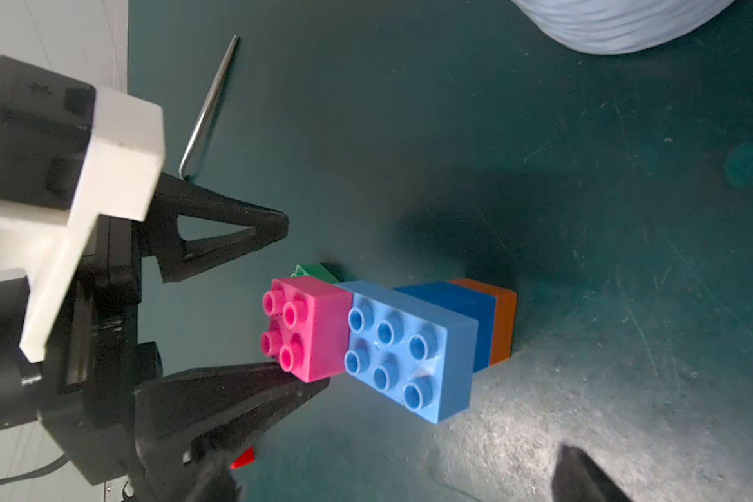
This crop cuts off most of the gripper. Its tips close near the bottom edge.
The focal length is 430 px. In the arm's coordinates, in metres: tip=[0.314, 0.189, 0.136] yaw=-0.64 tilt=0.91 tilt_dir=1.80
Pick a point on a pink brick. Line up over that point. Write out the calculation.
Pink brick: pixel (306, 306)
Where the gripper would land: (591, 376)
Gap right in the image ~ -0.070 m
Gap up in the image ~ 0.029 m
Image right, in the arm's axes = (cos(yaw), sin(yaw)) = (cos(-0.64), sin(-0.64)) = (0.802, -0.597)
Image up, in the arm's axes = (-sin(yaw), cos(yaw)) = (0.597, 0.802)
Move = gap right * image right + gap up * image up = -0.070 * (0.802, -0.597) + 0.029 * (0.597, 0.802) = (-0.039, 0.065) m
Goal = tip + move = (0.314, 0.189) + (-0.039, 0.065) = (0.275, 0.254) m
Length of the move = sqrt((-0.039)**2 + 0.065**2) = 0.076 m
Already lined up (within 0.02 m)? 0.076 >= 0.02, so no
